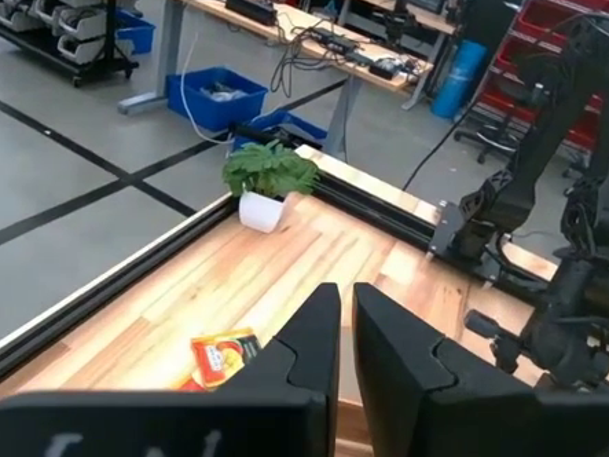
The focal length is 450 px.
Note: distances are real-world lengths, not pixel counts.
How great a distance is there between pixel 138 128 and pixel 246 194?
213.5 centimetres

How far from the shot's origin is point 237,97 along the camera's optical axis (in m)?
2.77

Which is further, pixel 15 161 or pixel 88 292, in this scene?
pixel 15 161

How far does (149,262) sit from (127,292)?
50mm

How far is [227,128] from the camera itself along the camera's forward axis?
8.962 feet

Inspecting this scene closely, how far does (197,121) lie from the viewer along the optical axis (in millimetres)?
2715

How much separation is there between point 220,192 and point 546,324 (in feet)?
6.32

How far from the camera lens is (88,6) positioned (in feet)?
8.40

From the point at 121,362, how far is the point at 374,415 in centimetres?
43.7

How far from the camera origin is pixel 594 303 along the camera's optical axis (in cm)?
44.8

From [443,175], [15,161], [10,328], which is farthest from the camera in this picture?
[443,175]

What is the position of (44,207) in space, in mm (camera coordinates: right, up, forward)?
(-1070, 88, 1824)

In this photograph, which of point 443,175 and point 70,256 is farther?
point 443,175

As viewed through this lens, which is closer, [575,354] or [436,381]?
[436,381]

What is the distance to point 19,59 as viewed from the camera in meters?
2.81

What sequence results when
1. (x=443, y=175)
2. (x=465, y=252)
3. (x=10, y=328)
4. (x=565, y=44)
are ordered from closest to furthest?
(x=565, y=44)
(x=465, y=252)
(x=10, y=328)
(x=443, y=175)

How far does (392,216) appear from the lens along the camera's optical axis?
2.716 ft

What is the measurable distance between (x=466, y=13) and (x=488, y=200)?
3.60 m

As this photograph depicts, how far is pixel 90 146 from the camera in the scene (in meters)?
2.27

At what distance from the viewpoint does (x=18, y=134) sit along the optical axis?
85.79 inches

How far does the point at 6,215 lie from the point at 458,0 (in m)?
3.56

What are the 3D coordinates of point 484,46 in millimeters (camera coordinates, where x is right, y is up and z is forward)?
(1548, 1566, 3794)

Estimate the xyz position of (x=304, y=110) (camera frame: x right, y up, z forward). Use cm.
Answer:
(0.0, 89.7, 339.3)
